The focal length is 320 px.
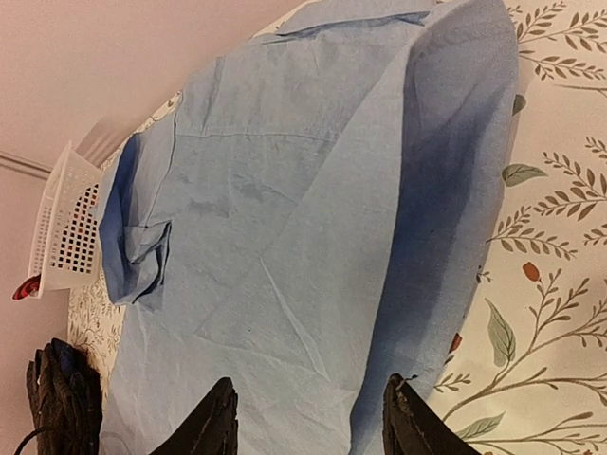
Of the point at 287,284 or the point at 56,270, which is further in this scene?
the point at 56,270

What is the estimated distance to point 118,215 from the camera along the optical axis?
0.39m

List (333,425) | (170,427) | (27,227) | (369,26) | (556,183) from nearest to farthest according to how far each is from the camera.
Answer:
(556,183)
(333,425)
(369,26)
(170,427)
(27,227)

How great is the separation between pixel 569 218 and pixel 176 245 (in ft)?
1.01

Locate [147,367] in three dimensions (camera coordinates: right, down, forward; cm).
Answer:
(-17.0, 15.2, 29.8)

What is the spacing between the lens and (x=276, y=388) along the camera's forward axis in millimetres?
190

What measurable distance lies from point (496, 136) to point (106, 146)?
66.8 cm

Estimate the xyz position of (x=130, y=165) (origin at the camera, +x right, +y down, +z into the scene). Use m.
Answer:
(-0.265, -0.092, 0.437)

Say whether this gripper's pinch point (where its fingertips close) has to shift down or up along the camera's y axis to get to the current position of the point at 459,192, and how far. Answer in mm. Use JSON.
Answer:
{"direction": "up", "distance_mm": 69}

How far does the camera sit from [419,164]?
0.16m

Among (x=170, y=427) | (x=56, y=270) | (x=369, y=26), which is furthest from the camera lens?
(x=56, y=270)

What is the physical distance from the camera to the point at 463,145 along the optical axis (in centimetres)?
15.0

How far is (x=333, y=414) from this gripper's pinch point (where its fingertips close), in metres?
0.09

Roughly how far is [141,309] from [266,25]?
35.7 centimetres

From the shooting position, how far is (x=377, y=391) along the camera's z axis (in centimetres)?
15.3

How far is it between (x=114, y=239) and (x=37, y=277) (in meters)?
0.30

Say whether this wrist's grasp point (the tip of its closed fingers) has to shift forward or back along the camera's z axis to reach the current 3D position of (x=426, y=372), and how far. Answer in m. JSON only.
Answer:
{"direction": "forward", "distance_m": 0.048}

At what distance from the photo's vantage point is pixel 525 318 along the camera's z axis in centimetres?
11.9

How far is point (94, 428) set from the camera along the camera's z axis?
0.37m

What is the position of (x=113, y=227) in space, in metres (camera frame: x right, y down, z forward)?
(-0.246, 0.002, 0.366)

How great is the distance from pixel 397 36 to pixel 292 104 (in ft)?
0.30

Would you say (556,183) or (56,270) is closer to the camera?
(556,183)

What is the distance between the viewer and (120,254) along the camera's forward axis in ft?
1.18

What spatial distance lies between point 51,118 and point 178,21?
356 millimetres

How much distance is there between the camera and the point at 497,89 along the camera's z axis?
0.455ft

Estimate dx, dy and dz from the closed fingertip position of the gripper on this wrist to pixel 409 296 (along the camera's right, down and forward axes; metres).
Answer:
(0.051, -0.017, 0.062)

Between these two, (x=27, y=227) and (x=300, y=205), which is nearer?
(x=300, y=205)
